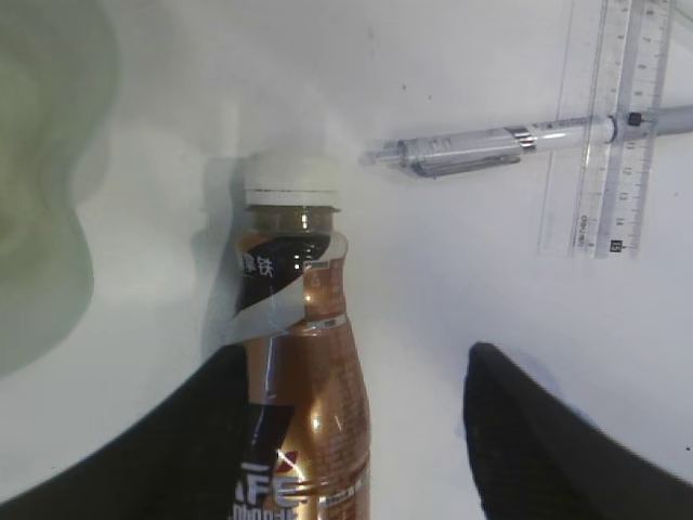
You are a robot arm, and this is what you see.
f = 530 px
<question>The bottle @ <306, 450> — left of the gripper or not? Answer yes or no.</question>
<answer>Yes.</answer>
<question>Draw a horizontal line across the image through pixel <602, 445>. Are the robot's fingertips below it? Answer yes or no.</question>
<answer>No.</answer>
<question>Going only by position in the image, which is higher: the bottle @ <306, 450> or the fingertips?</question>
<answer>The fingertips.</answer>
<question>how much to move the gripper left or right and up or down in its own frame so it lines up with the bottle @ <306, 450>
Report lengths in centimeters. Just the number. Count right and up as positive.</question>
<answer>[-1.5, -4.5]</answer>
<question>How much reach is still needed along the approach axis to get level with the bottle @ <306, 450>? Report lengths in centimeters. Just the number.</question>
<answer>2.9</answer>
